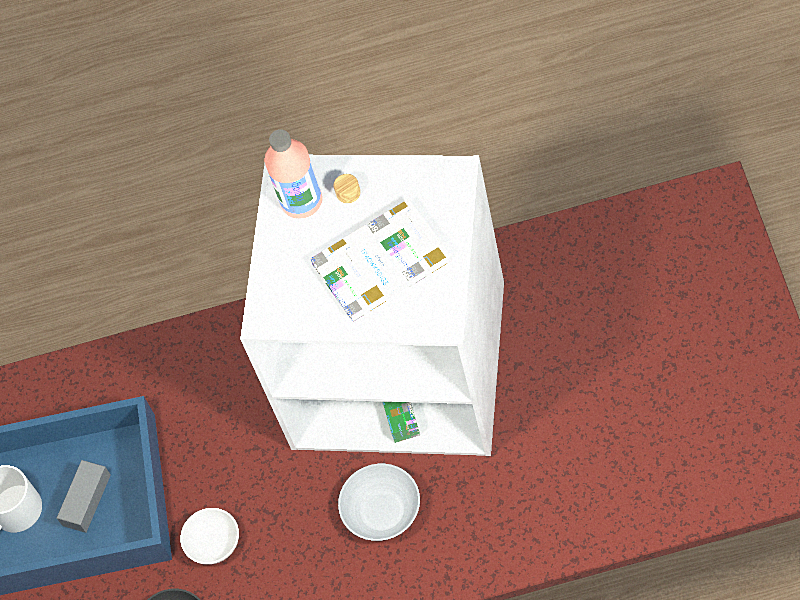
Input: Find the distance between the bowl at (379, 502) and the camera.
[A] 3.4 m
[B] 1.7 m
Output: A
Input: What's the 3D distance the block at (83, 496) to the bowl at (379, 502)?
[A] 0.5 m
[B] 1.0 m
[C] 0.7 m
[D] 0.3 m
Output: A
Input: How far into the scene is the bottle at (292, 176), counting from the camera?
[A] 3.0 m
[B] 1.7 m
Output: A
